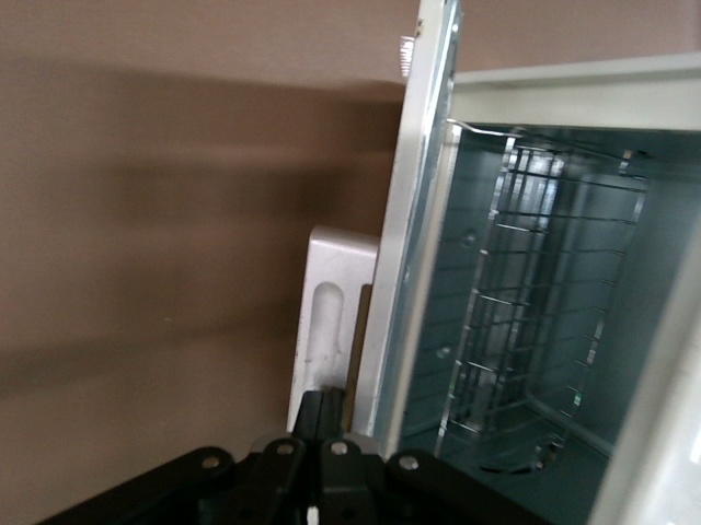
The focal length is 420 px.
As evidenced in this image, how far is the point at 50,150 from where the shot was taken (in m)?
0.20

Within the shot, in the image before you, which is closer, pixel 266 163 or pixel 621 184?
pixel 266 163

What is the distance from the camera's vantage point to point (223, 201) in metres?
0.25

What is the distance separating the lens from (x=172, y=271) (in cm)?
24.3

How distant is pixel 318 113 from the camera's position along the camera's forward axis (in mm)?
267

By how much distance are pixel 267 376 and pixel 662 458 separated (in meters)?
0.23

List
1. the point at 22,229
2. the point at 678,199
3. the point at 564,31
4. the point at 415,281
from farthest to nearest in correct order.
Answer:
the point at 564,31 > the point at 678,199 > the point at 22,229 > the point at 415,281

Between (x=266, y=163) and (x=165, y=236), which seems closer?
(x=165, y=236)

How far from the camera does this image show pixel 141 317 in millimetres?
241

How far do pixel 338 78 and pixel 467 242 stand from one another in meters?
0.15

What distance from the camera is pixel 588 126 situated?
0.632 feet

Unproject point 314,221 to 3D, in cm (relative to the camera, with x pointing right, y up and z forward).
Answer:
(-2.8, 2.8, 28.8)

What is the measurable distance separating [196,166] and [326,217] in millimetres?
93

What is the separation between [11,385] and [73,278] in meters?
0.06

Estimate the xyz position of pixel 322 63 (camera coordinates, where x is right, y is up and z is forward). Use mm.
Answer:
(-20, 124, 260)

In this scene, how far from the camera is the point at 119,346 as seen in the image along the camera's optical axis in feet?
0.78

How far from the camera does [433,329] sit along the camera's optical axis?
34.0 cm
